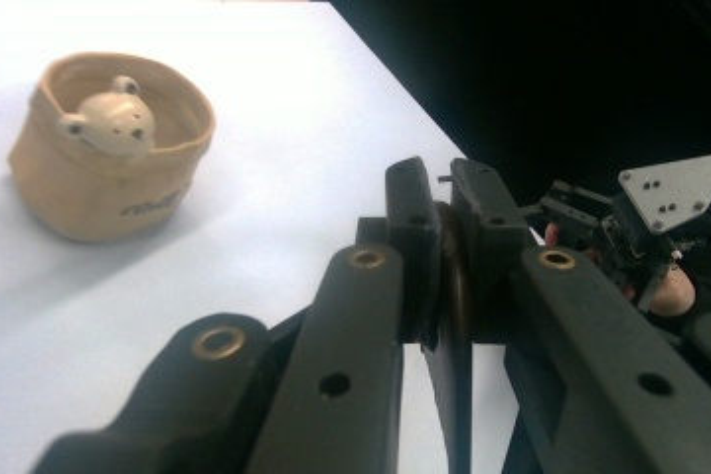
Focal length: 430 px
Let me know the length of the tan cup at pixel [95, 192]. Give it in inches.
My estimate is 4.1 in.
